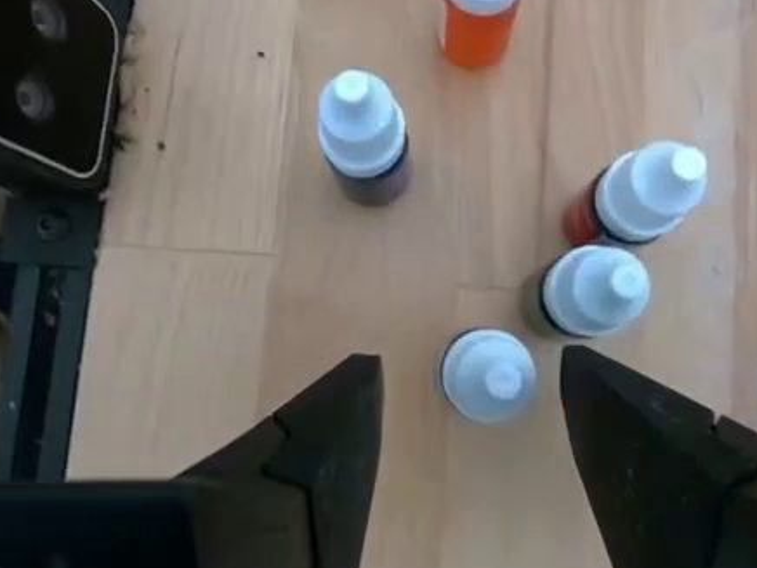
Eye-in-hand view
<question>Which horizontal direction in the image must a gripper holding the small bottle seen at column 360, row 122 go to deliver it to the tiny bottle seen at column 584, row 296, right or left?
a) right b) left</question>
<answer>a</answer>
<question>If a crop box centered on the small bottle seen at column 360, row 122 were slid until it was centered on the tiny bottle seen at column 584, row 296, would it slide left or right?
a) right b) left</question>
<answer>a</answer>
